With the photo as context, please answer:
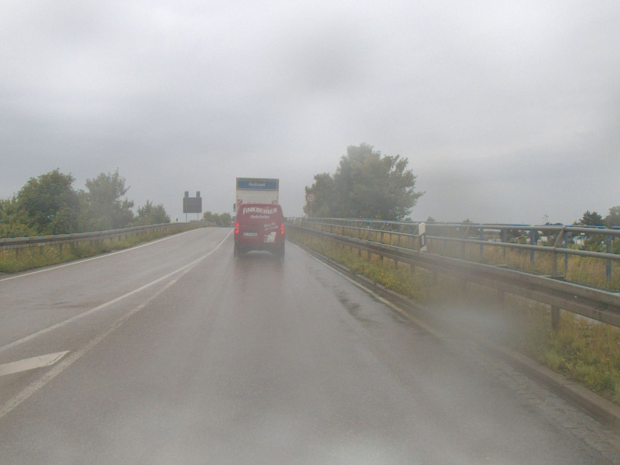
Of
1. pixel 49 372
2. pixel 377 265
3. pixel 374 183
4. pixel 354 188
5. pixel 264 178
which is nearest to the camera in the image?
pixel 49 372

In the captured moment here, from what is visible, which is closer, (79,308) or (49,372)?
(49,372)

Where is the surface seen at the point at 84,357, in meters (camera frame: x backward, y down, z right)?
(-8.12, 1.31, -2.47)

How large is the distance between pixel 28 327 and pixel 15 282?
7.40m

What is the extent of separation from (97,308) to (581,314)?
752 cm

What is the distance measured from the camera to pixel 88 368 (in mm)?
7525

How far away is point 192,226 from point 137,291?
61008 mm

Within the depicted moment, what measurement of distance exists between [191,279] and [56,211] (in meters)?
26.2

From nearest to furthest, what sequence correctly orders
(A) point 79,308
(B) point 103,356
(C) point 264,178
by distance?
(B) point 103,356 < (A) point 79,308 < (C) point 264,178

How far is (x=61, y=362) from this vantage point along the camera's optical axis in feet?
25.7

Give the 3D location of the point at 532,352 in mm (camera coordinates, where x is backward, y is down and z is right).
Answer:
(-7816, 1178, 2287)

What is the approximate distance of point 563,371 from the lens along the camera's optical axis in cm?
720

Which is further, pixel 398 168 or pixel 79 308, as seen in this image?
pixel 398 168

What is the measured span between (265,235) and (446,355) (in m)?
17.9

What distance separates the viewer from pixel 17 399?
620 cm

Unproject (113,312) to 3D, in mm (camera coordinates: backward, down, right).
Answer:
(-11824, 1221, -3129)

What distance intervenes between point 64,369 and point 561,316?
233 inches

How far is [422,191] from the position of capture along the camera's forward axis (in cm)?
5438

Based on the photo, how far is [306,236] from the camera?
137ft

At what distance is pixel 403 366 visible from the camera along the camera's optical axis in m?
7.73

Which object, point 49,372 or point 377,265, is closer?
point 49,372

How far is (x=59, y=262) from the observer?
23.0 m

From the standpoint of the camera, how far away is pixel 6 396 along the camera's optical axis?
631cm
